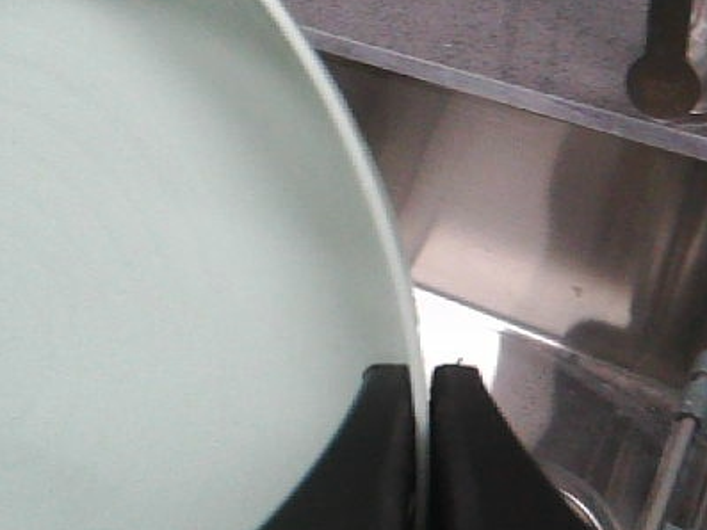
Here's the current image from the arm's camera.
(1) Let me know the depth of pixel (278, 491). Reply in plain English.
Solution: The distance from the camera to pixel (278, 491) is 14.3 centimeters.
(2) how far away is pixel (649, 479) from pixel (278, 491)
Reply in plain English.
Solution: In the real scene, pixel (278, 491) and pixel (649, 479) are separated by 47.2 centimeters, point to point.
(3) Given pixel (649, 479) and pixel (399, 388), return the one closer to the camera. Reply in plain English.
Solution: Looking at pixel (649, 479) and pixel (399, 388), the camera sits closer to pixel (399, 388).
